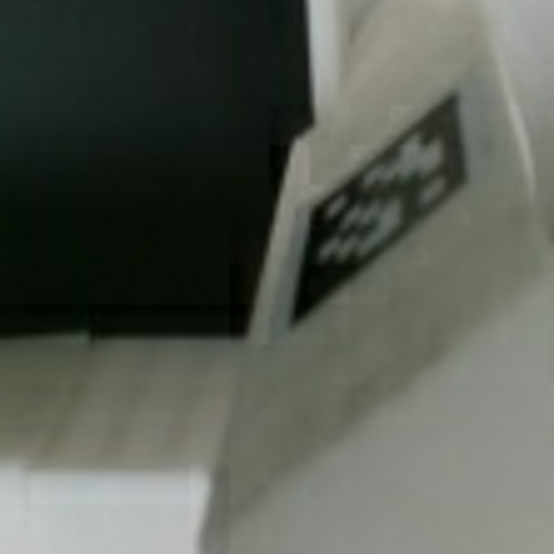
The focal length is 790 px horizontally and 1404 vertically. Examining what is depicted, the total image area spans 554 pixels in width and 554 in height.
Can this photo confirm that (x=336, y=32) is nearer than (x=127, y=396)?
Yes

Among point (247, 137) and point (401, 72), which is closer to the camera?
point (401, 72)

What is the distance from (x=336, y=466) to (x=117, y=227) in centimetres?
10.3

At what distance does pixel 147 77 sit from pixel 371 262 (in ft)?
0.27

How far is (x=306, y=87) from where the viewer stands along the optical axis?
0.14m

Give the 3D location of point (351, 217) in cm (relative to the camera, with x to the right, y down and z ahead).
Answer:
(0.8, -0.4, 8.8)

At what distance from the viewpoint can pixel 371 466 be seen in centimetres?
6.0

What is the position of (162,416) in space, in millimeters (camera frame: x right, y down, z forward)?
(-19, 14, 141)

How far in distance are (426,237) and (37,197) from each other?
0.10m

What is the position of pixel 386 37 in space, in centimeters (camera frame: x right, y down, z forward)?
(1.8, -2.2, 12.9)

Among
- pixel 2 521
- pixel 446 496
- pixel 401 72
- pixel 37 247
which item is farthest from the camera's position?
pixel 37 247

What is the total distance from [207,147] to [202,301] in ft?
0.06

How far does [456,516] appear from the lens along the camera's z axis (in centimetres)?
5.9

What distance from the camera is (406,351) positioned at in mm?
62

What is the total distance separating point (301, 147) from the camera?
117 millimetres

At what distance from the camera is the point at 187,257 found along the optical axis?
155 mm

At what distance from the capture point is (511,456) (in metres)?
0.06

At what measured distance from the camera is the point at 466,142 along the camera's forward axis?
8.0 cm

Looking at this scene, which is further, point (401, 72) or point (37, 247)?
point (37, 247)

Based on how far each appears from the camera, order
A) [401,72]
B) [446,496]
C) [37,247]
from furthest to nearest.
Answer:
[37,247], [401,72], [446,496]

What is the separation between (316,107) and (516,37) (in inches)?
1.63

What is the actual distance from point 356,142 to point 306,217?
0.037 feet

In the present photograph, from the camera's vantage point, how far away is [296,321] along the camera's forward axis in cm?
7.9
